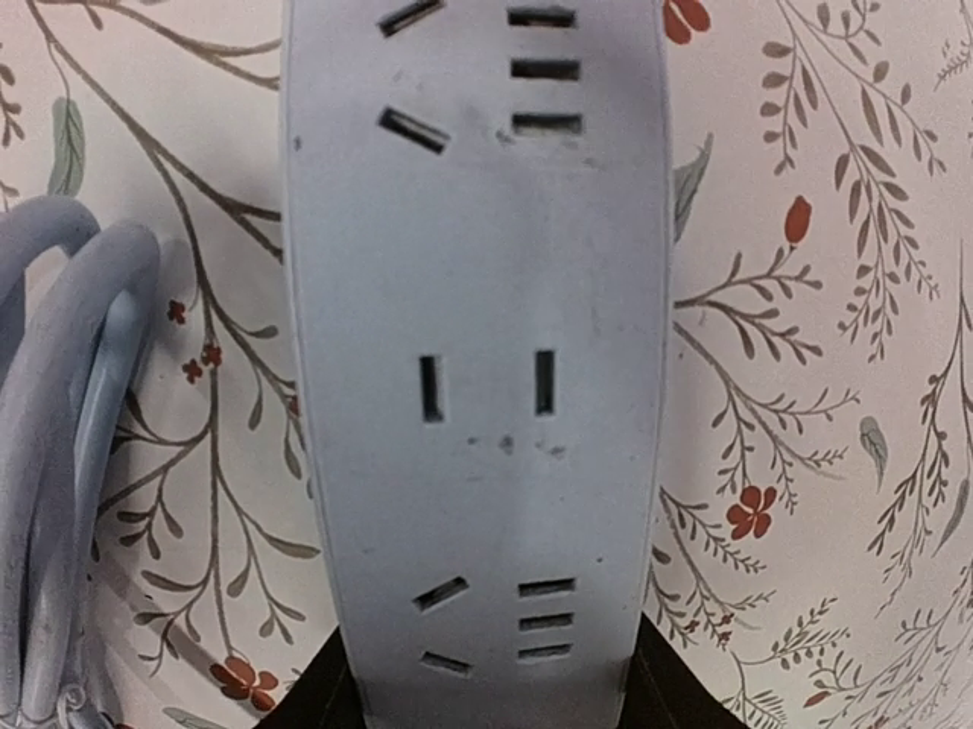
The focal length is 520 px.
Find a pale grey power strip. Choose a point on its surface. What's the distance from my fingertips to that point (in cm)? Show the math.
Where the fingertips would meet: at (495, 628), depth ≈ 9.3 cm
Pale grey power strip: at (478, 143), depth ≈ 5.1 cm
Ahead = object depth - fingertip depth = 5.1 - 9.3 = -4.2 cm
Right of the fingertips ≈ -0.2 cm
Down from the fingertips ≈ -7.5 cm
Total distance = sqrt(ahead^2 + right^2 + down^2) = sqrt((-4.2)^2 + (-0.2)^2 + (-7.5)^2) = 8.6 cm
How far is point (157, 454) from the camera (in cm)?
8.2
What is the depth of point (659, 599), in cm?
10.3
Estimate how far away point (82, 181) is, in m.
0.07
